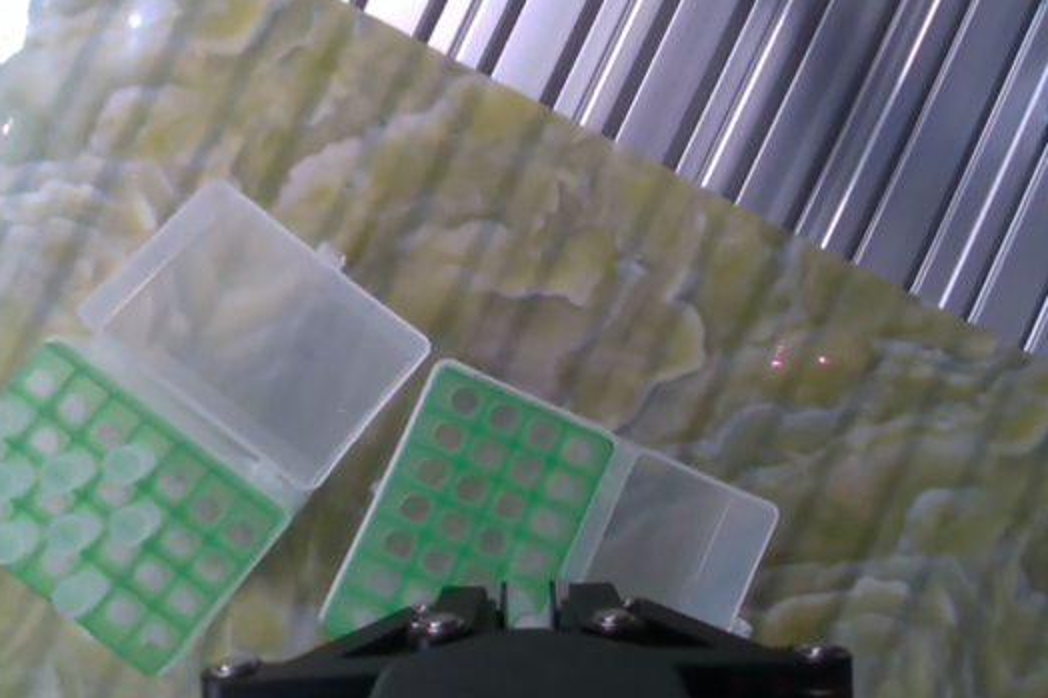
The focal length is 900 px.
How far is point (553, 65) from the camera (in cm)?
52.2
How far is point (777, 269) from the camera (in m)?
0.529
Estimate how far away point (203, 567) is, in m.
0.372
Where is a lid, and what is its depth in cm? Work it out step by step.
Location: (233, 313)
Opposite edges: (147, 242), (372, 416)
Size in the image = sqrt((372 - 147)^2 + (416 - 242)^2) = 284 px
Physical size: about 15.5 cm
Depth = focal length * physical size / size in the image = 900 * 15.5 / 284 = 49.1 cm
